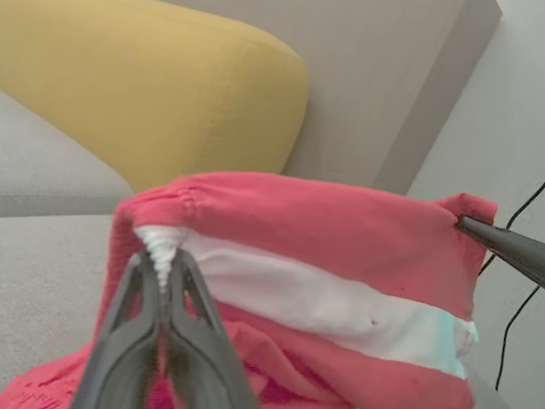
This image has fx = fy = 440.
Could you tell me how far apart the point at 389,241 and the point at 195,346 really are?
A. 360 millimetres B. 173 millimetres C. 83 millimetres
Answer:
B.
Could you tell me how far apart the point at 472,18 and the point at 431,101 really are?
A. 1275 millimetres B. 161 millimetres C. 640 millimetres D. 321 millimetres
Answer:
B.
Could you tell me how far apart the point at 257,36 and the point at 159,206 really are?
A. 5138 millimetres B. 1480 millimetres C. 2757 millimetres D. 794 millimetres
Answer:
D.
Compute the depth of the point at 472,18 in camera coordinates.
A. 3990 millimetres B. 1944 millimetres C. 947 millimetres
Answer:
C.
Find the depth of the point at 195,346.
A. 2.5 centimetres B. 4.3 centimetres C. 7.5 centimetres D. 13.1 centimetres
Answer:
C.
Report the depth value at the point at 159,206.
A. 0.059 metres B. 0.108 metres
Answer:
B.
